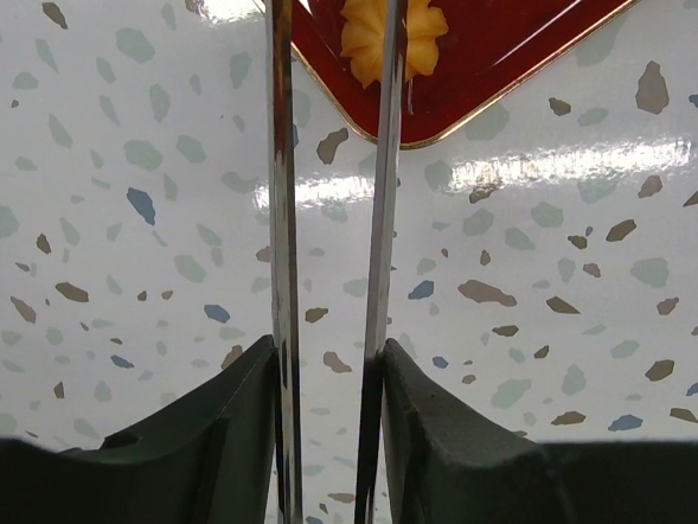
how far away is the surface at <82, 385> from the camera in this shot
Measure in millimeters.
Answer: Depth: 322 millimeters.
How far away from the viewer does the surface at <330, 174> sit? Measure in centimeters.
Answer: That's 22.3 centimeters.
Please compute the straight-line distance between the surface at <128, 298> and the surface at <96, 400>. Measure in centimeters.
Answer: That's roughly 10.2 centimeters.
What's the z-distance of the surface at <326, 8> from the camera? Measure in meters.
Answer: Estimated at 0.187 meters.
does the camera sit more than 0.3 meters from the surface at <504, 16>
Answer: no
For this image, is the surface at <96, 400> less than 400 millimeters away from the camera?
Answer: yes
